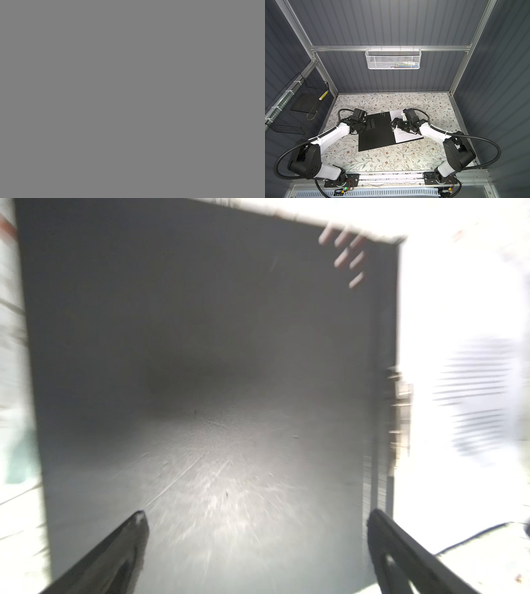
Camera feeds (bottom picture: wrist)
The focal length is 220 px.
> sideways offset the files at 476,389 vs gripper
A rough figure will do. Reply in plain English.
Around 26 centimetres to the right.
> Camera-to-files at 476,389 range? A rough figure will do. Reply in plain English.
Approximately 26 centimetres.
